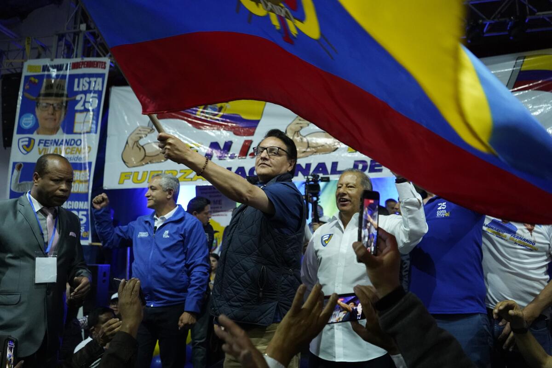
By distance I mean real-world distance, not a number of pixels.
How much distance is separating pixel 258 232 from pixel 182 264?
1825 mm

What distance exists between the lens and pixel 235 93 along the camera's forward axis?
2260 millimetres

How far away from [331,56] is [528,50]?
595 cm

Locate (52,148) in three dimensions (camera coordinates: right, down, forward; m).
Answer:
(-3.52, -0.56, 7.66)

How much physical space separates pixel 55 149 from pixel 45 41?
126 inches

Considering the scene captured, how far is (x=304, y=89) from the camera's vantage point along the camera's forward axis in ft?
6.82

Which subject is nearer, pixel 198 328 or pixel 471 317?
pixel 471 317

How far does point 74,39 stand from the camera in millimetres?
8727

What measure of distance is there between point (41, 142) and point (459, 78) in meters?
7.59

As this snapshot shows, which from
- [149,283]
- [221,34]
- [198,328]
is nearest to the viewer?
[221,34]

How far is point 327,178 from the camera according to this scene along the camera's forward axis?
568cm

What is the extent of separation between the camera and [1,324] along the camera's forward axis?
2914 mm

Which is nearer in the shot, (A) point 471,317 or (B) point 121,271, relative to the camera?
(A) point 471,317

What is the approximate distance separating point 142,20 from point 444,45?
1.43 m

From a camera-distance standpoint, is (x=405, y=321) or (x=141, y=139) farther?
(x=141, y=139)

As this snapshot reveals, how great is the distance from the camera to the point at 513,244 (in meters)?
3.47

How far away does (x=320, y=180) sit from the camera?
221 inches

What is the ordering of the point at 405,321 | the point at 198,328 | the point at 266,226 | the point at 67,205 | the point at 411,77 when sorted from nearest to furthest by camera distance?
the point at 405,321, the point at 411,77, the point at 266,226, the point at 198,328, the point at 67,205

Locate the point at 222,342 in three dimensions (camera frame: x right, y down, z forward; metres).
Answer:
(-0.56, 1.65, 5.08)

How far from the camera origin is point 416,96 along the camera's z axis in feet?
5.27

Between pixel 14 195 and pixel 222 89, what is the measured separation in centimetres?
638

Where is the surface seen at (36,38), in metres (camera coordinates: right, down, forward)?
(-4.24, -2.57, 8.62)

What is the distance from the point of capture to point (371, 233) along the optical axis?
1.20 meters
